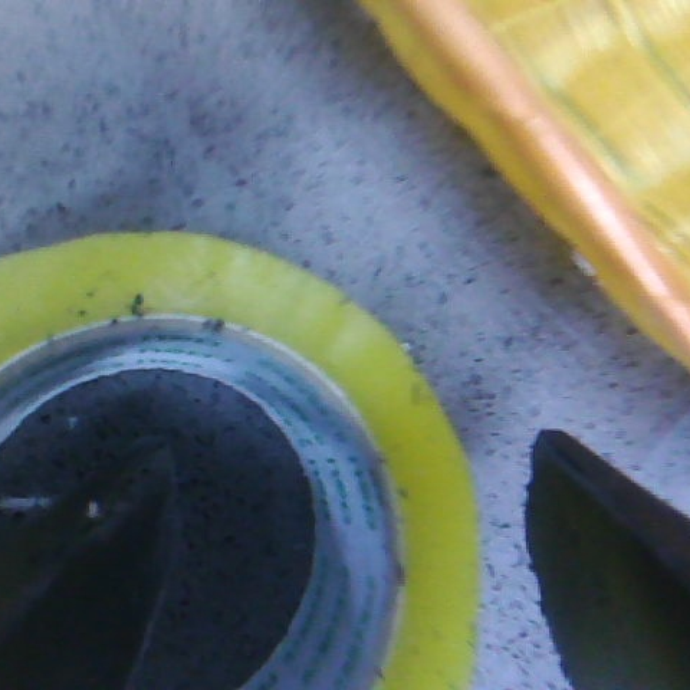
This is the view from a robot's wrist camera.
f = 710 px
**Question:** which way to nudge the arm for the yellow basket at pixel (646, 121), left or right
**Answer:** right

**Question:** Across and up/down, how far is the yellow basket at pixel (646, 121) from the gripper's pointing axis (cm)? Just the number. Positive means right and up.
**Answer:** (8.9, 5.2)

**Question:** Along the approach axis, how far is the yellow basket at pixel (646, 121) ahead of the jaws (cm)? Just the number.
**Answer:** 12.0

